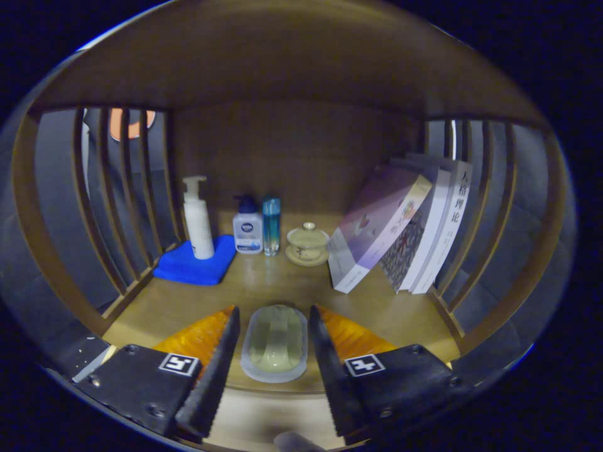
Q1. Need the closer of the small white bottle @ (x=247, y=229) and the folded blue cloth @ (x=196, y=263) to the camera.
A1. I'd say the folded blue cloth.

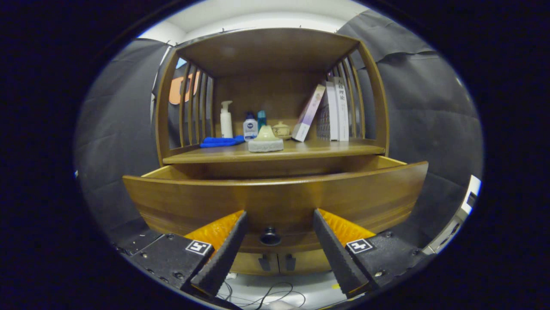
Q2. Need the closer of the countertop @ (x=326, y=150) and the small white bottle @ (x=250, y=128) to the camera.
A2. I'd say the countertop.

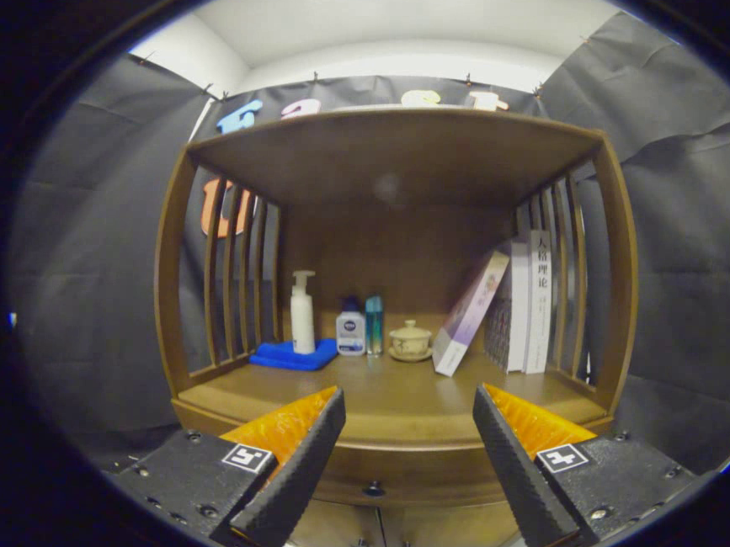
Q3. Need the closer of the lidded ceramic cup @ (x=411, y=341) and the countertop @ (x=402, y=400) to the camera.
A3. I'd say the countertop.

